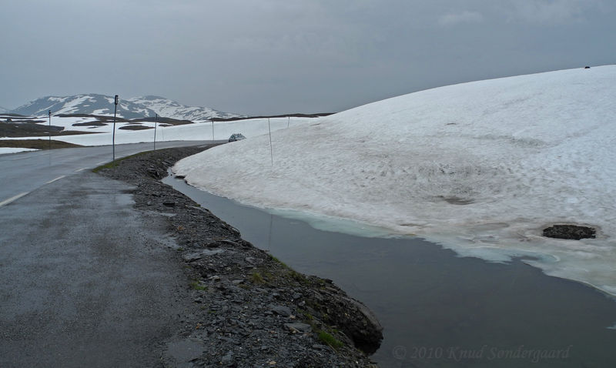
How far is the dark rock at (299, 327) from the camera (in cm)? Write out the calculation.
Endpoints: (285, 326), (311, 328)
Actual size ≈ 36.8 cm
Size in pixels = √((311 − 285)² + (328 − 326)²) = 26 px
Focal length ≈ 420 px
Distance from the camera = focal length × actual size ÷ size in pixels = 420 × 36.8 ÷ 26 = 594.5 cm
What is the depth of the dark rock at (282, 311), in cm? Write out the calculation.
Endpoints: (271, 307), (291, 314)
Actual size ≈ 32.8 cm
Size in pixels = √((291 − 271)² + (314 − 307)²) = 21 px
Distance from the camera = focal length × actual size ÷ size in pixels = 420 × 32.8 ÷ 21 = 656.0 cm
